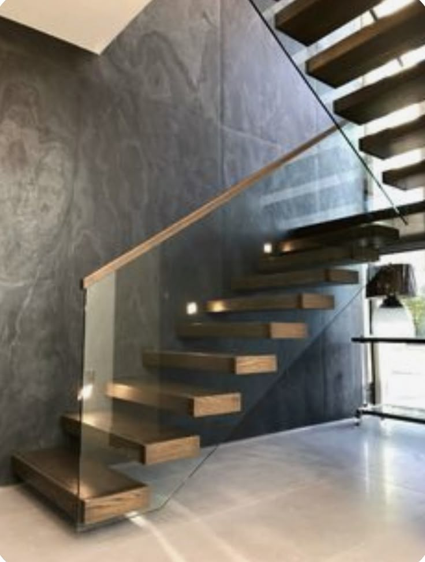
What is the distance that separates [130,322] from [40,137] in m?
1.47

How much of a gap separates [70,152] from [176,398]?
1.89 m

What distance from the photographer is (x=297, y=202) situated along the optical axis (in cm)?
371

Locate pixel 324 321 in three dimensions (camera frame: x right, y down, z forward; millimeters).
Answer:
(843, 305, 3723)

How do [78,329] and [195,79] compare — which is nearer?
[78,329]

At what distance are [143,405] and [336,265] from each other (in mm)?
1863

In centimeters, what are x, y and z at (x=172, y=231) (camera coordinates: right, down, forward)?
(-24, -29, 293)

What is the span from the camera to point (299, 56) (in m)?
2.94

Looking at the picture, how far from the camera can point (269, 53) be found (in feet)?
16.1

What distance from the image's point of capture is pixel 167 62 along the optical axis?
4.05m

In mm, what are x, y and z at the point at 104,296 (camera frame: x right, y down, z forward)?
(-580, 82, 2670)

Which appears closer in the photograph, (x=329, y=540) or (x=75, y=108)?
(x=329, y=540)

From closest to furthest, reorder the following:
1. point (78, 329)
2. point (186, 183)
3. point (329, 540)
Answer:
point (329, 540) < point (78, 329) < point (186, 183)

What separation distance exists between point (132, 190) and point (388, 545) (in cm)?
278

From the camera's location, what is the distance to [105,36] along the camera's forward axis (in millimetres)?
3354

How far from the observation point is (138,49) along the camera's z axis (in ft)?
12.7

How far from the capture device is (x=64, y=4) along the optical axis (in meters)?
3.00

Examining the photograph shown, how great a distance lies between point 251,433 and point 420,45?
10.4ft

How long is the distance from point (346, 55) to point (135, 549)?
264 centimetres

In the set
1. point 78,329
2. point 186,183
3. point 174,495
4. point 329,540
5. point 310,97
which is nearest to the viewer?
point 329,540

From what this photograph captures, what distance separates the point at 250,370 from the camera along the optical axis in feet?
9.12

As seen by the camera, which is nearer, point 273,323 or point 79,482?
point 79,482

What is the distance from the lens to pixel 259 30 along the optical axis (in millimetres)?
4824
